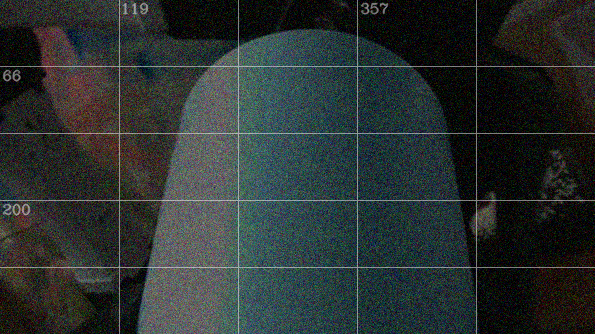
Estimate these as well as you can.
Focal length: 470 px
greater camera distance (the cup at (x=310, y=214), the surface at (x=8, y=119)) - The surface at (x=8, y=119).
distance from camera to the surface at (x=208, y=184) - 84 mm.
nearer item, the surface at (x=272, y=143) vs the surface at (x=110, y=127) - The surface at (x=272, y=143).
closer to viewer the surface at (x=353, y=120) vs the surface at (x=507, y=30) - The surface at (x=353, y=120).
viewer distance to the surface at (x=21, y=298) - 1451 mm.
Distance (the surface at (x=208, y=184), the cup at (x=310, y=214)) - 20 mm.
